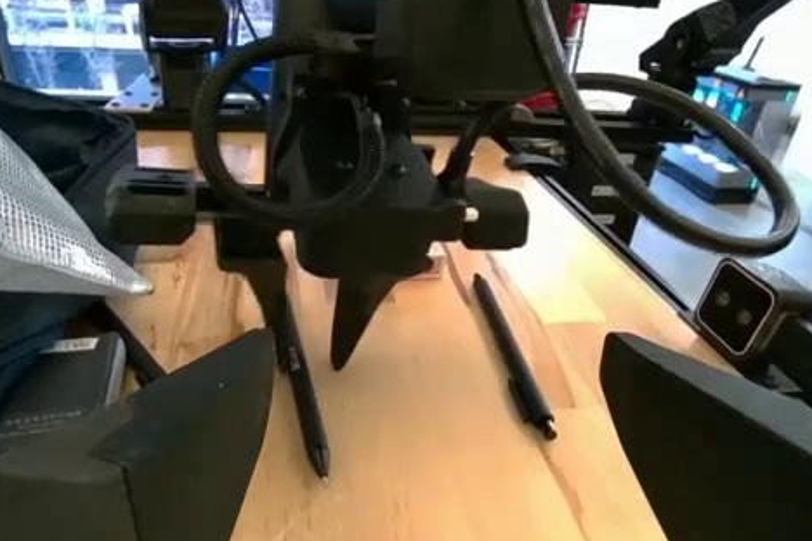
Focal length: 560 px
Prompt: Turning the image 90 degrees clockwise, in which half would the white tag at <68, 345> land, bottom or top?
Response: top

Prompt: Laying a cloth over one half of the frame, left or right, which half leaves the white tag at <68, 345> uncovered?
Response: right

